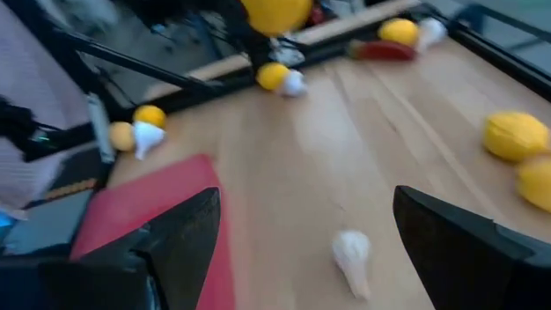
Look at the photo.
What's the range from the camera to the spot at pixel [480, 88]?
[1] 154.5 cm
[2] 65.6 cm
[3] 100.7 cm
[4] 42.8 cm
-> 4
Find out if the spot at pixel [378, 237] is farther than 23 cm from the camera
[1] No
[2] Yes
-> 2
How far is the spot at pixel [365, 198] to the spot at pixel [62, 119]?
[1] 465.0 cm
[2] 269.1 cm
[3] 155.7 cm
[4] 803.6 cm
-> 2
